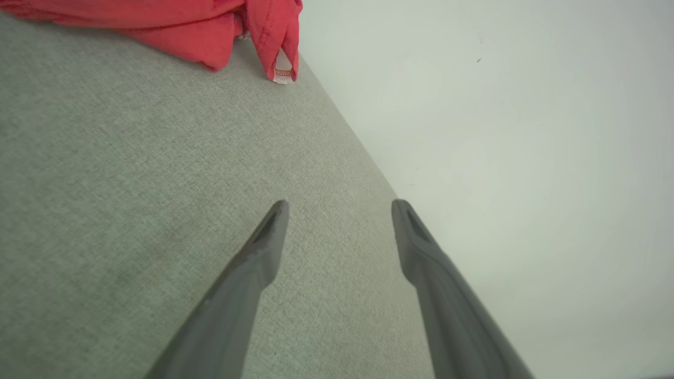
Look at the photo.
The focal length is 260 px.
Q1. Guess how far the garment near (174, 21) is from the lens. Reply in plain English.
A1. Close to 16.2 cm.

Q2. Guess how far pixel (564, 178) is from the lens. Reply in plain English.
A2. Close to 58.9 cm.

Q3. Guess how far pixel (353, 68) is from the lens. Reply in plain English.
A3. Close to 54.2 cm.

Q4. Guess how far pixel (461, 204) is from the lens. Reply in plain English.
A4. Close to 66.8 cm.

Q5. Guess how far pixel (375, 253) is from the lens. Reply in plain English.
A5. Close to 30.3 cm.

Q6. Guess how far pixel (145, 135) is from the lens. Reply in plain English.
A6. Close to 15.0 cm.

